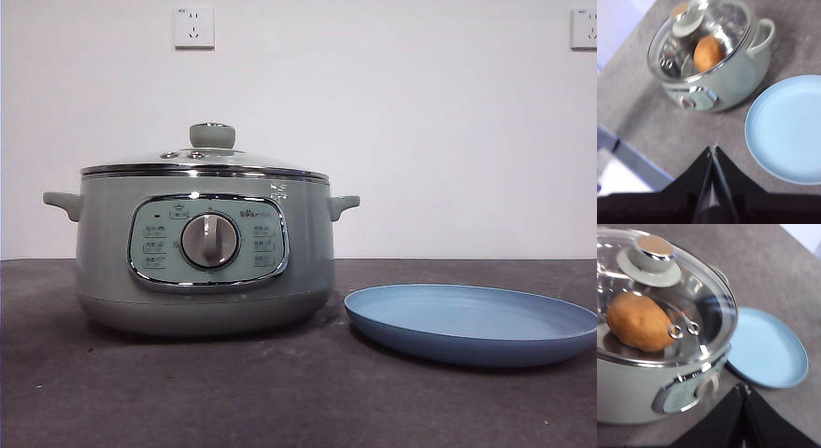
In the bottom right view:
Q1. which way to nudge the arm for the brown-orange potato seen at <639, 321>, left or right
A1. Left

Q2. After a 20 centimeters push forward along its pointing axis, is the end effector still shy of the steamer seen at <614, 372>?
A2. No

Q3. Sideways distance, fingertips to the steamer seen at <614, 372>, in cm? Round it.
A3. Left 12 centimeters

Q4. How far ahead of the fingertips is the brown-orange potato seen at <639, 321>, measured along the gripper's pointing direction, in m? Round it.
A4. Around 0.21 meters

